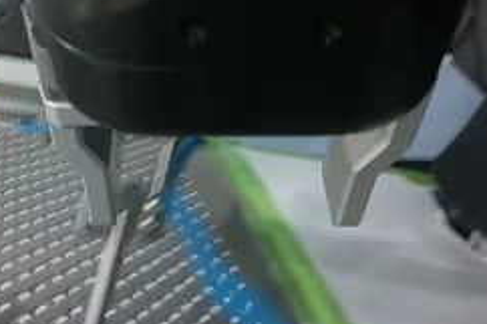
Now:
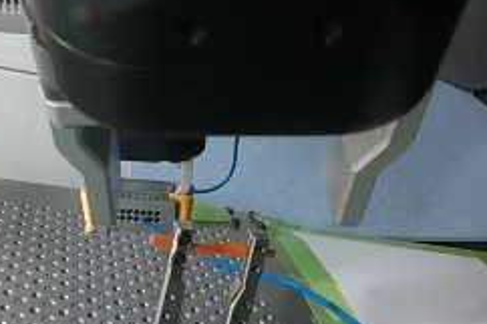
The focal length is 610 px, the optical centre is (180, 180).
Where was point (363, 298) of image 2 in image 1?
[292, 203]
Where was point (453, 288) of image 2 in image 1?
[376, 198]
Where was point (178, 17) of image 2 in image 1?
on the gripper
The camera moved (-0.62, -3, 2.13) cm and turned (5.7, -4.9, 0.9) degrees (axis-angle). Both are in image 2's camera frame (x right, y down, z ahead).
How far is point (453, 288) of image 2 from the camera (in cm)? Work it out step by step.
Same point in image 1: (376, 198)
Lens distortion: small
With the camera's turn undone = (376, 198) rotated by (-5.7, 4.9, -0.9) degrees = (438, 257)
Parallax in y = 257 − 288 = -31 px
Pixels from centre = 257 − 180 = 77 px
Depth = (focal length × move down − pixels from centre × move ahead) / parallax = (610 × (-3) − 77 × 2.13) / (-31) = (-1830 − 164.01) / (-31) = -1994.01 / (-31) = 64.3 cm
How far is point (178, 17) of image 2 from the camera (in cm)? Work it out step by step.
Same point in image 1: it moves with the camera, so can't triangulate
Depth ≈ 7.5 cm
